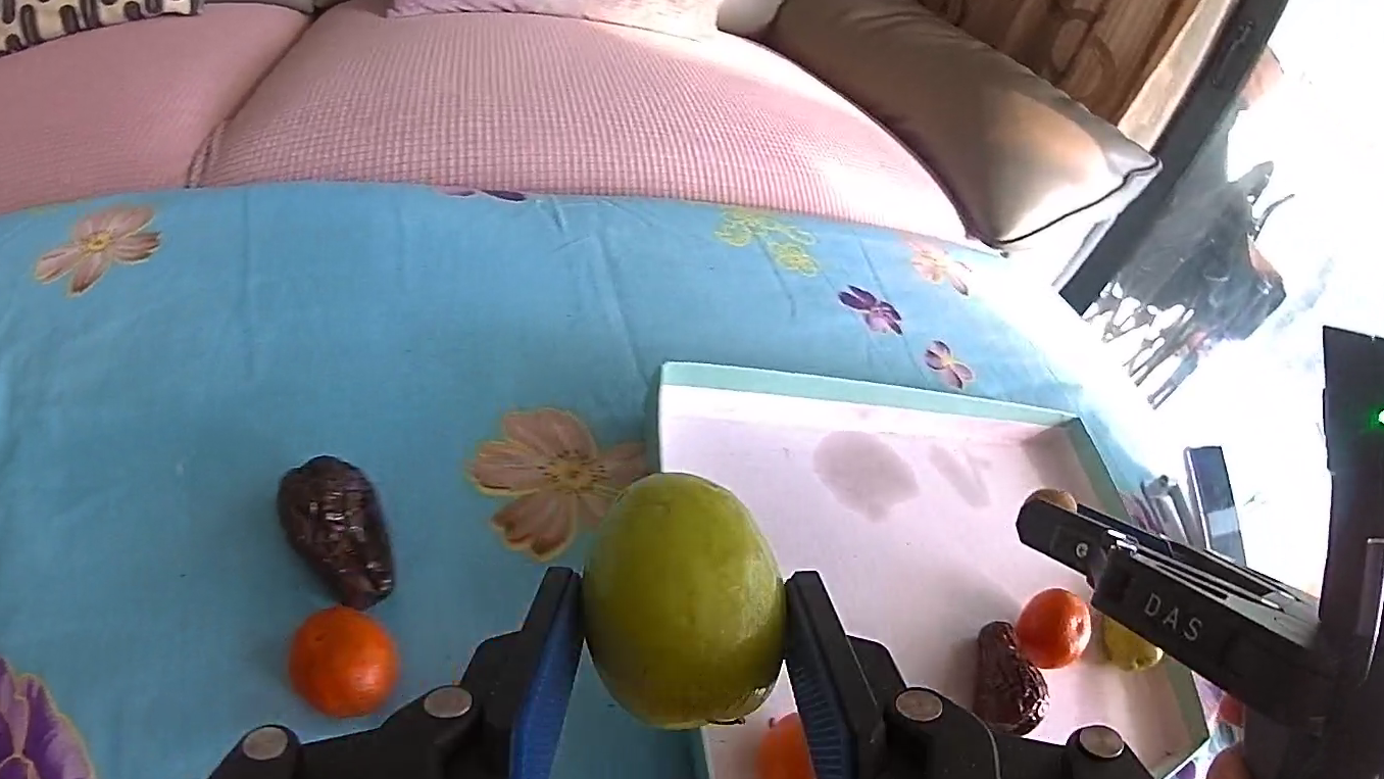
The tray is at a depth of 0.305 m.
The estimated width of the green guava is 0.037 m.
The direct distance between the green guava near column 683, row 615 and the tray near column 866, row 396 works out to 0.228 m.
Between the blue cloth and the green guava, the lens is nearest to the green guava.
